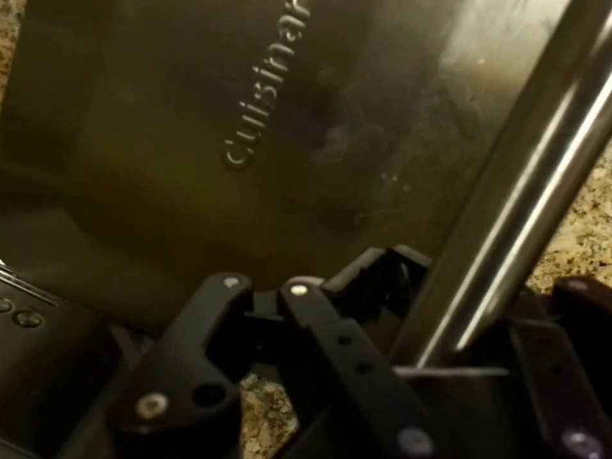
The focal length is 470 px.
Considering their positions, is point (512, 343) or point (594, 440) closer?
point (594, 440)

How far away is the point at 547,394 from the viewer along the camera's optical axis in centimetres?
8.0

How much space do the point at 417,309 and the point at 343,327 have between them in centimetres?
2.5

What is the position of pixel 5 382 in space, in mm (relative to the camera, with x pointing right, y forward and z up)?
(-183, 281, -93)

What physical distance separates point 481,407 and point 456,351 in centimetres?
2.1

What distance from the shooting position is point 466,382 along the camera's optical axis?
0.310 feet

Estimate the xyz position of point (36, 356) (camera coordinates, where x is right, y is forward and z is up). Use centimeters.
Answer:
(-18.1, 31.2, -8.6)

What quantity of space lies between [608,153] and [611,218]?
57 mm

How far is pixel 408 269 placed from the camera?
0.15 m

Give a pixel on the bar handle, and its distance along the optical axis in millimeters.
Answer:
(529, 185), 106 millimeters

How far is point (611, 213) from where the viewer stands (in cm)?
41.0

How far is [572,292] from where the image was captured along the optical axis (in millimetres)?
121

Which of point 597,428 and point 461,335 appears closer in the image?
point 597,428

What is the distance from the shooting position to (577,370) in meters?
0.09

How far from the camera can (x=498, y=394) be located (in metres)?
0.09

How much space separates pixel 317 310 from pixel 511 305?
4.6cm

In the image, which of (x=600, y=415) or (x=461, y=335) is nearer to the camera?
(x=600, y=415)

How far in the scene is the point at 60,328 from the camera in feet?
1.14
